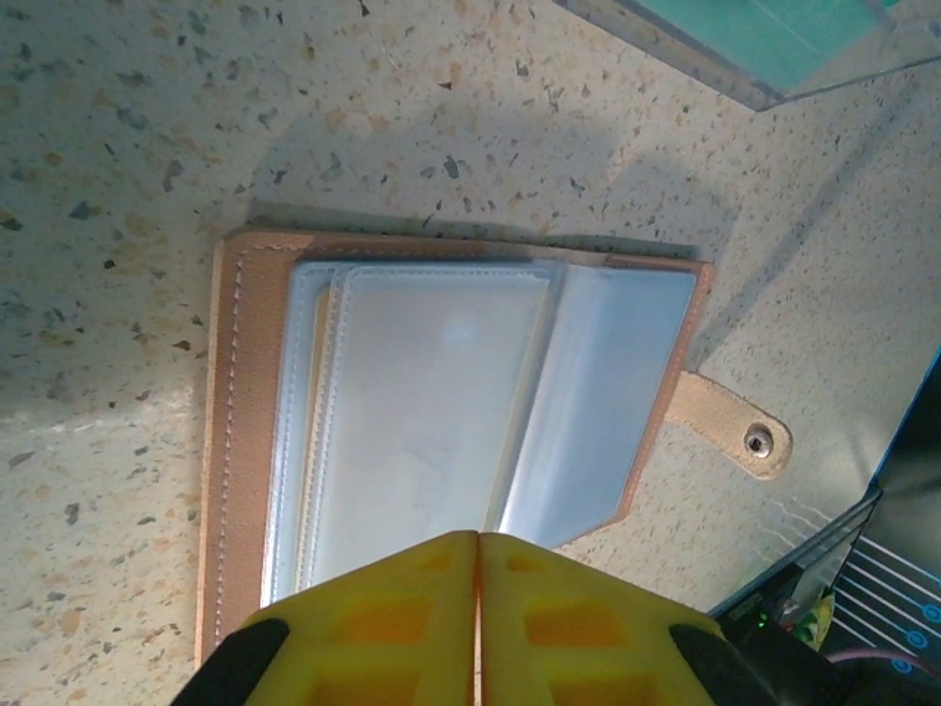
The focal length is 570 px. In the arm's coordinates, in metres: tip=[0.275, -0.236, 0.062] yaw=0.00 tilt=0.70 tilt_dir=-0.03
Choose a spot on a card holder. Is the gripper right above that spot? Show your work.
Card holder: pixel (441, 427)
Spot straight below the gripper: (358, 446)
Offset right in the image ≈ 0.021 m
Offset up in the image ≈ -0.004 m
Image right, in the arm's axes = (cos(yaw), sin(yaw)) = (cos(0.00), sin(0.00)) = (1.000, 0.000)
Image up, in the arm's axes = (-sin(yaw), cos(yaw)) = (0.000, 1.000)
Move = offset right × image right + offset up × image up = 0.021 × (1.000, 0.000) + (-0.004) × (0.000, 1.000) = (0.021, -0.004) m
Goal = tip + move = (0.275, -0.236) + (0.021, -0.004) = (0.296, -0.240) m
Distance to move = √(0.021² + (-0.004)²) = 0.021 m
Lined up (within 0.02 m)? 0.021 ≥ 0.02, so no
